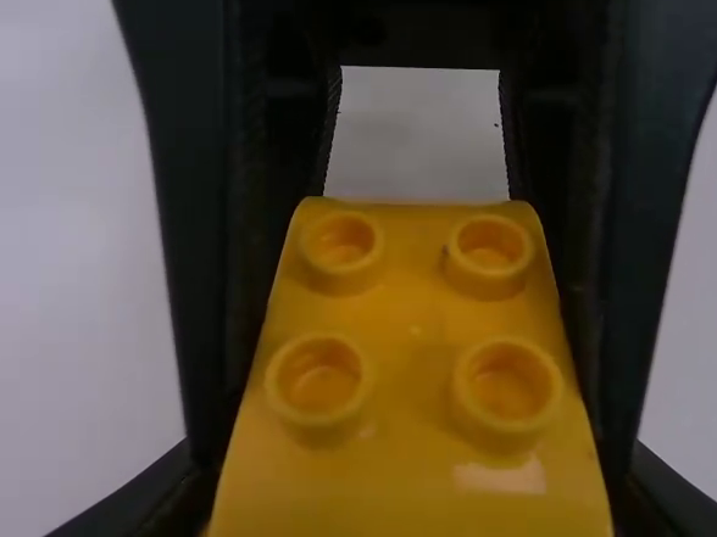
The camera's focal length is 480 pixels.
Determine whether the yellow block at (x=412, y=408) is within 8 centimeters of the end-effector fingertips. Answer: yes
